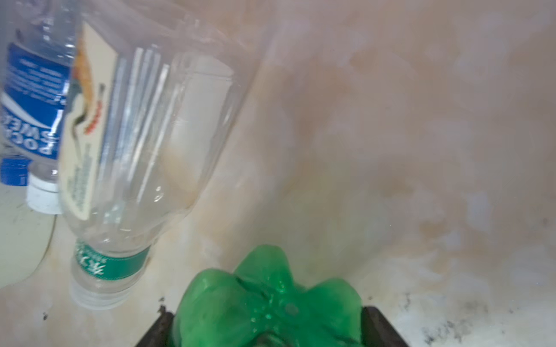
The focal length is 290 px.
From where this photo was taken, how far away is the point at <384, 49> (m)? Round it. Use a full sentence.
From the lens, the point at <384, 49> is about 0.12 metres away.
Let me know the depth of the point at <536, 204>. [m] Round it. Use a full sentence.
The point at <536, 204> lies at roughly 0.10 metres from the camera.
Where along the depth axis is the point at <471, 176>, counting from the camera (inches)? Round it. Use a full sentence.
In this image, the depth of the point at <471, 176> is roughly 4 inches.
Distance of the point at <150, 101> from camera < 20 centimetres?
yes
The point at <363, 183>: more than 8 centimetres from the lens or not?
yes
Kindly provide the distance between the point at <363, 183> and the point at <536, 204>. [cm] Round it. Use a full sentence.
The point at <536, 204> lies at a distance from the point at <363, 183> of about 6 centimetres.
